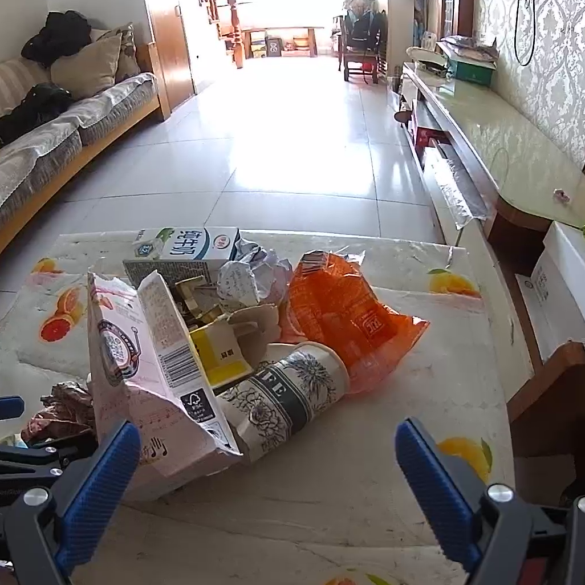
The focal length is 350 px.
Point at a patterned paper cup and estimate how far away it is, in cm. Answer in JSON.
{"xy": [288, 392], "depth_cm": 21.0}
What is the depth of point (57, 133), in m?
1.13
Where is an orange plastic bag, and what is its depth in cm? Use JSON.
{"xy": [332, 307], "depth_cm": 24.6}
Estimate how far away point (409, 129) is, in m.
1.41
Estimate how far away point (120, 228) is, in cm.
120.8
